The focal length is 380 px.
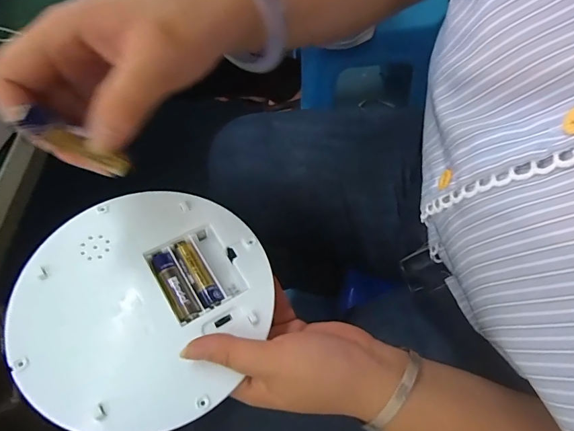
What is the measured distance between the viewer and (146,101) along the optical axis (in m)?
0.186

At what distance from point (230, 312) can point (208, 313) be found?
0.043 feet

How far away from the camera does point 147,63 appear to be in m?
0.180

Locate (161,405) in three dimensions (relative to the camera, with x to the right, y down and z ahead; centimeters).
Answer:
(-6.8, 10.4, 20.6)

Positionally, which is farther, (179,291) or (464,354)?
(464,354)

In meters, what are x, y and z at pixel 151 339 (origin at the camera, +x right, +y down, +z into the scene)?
(-0.080, 0.074, 0.226)

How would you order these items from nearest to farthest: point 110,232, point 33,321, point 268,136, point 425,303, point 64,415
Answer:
point 64,415
point 33,321
point 110,232
point 425,303
point 268,136

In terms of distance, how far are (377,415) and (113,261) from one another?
0.187 metres

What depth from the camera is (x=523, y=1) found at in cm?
21.1

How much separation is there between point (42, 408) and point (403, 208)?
0.360 meters

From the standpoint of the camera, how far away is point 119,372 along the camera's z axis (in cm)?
21.4

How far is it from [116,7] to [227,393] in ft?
0.663

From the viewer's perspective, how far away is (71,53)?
7.29 inches

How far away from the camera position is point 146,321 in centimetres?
23.1

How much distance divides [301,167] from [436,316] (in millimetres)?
228

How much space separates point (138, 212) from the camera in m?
0.268

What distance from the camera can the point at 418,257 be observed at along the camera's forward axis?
34.7 cm

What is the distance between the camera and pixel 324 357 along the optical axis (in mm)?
202

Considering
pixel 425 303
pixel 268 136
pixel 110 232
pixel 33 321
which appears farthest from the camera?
pixel 268 136

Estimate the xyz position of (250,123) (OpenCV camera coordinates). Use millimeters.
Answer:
(-44, -113, 483)

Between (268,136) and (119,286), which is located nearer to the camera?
(119,286)

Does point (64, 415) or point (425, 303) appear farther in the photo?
point (425, 303)

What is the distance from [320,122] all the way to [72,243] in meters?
0.307
